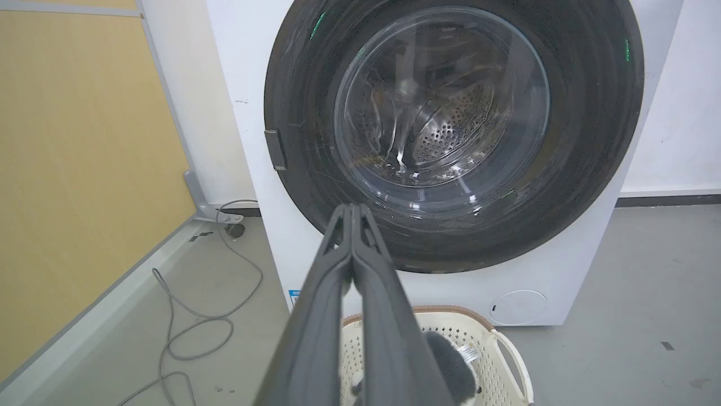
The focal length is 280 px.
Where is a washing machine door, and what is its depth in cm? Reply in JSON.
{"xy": [585, 141], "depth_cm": 35.8}
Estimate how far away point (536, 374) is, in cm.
53.2
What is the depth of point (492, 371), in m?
0.44
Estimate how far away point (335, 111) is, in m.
0.42
